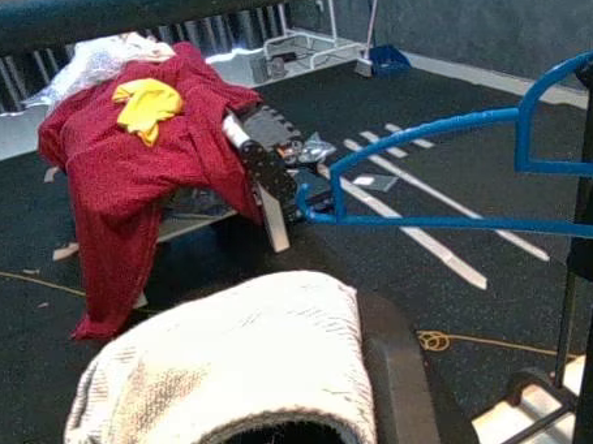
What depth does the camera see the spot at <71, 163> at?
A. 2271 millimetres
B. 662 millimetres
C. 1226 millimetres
C.
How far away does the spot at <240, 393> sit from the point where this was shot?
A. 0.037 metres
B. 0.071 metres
B.
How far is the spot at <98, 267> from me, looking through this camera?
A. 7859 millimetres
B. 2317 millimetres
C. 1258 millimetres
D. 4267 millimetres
C.
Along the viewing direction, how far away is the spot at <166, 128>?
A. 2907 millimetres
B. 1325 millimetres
B.
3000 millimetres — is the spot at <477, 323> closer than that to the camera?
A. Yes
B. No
A.
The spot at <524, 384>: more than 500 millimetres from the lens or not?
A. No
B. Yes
B.
